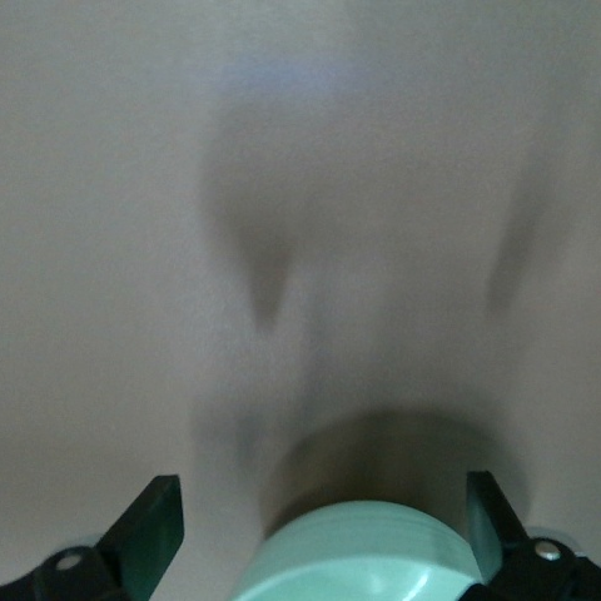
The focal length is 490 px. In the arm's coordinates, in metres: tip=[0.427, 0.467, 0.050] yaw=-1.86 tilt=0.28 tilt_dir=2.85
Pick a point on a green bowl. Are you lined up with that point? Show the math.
Green bowl: pixel (368, 556)
Going straight down, the gripper lands at: (332, 394)
Error right in the image ≈ 0.013 m
Error up in the image ≈ -0.030 m
Image right, in the arm's axes = (cos(yaw), sin(yaw)) = (cos(-1.86), sin(-1.86)) = (-0.285, -0.958)
Image up, in the arm's axes = (-sin(yaw), cos(yaw)) = (0.958, -0.285)
Move = error right * image right + error up * image up = 0.013 * (-0.285, -0.958) + (-0.030) * (0.958, -0.285) = (-0.032, -0.004) m
Target = tip + move = (0.427, 0.467) + (-0.032, -0.004) = (0.395, 0.463) m
Length of the move = sqrt((-0.032)^2 + (-0.004)^2) = 0.032 m
Lined up (within 0.02 m)? 0.032 >= 0.02, so no
